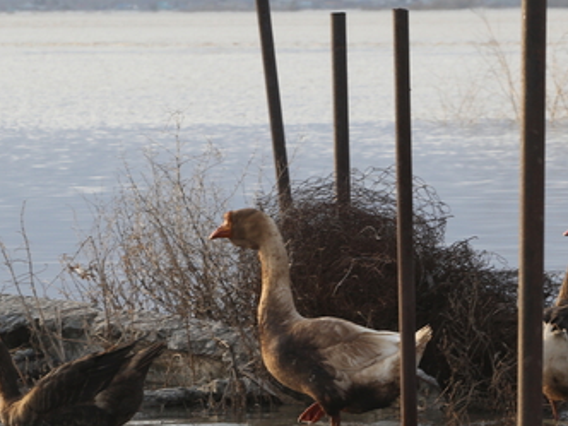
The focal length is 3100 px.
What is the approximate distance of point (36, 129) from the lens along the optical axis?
215ft

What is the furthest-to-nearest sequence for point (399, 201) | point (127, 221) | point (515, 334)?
point (127, 221), point (515, 334), point (399, 201)

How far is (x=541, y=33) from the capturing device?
11.3 m

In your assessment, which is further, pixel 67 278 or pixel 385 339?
pixel 67 278

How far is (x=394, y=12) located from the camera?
1594cm

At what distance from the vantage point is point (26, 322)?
21260 millimetres

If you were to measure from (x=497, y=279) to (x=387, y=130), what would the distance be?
1738 inches

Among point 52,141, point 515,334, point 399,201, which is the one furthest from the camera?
point 52,141

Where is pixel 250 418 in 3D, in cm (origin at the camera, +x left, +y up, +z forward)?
(21, -126, 1906)

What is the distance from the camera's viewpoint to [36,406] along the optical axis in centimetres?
1746

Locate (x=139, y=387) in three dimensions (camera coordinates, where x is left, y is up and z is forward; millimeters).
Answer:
(826, -997, 17722)

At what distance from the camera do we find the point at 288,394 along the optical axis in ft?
64.7

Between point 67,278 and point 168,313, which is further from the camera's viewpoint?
point 67,278

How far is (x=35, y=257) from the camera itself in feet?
100

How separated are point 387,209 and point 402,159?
4.70m

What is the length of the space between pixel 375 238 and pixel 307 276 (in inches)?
20.0

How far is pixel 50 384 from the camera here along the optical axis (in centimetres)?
1742

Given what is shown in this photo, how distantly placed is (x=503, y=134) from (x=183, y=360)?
4253 cm

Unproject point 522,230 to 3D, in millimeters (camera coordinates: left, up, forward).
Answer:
(-863, -61, 11178)

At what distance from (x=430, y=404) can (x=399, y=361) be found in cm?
233

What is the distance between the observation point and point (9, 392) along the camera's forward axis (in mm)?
18115

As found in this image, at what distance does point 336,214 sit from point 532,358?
9145mm

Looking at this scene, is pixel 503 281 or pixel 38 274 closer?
pixel 503 281
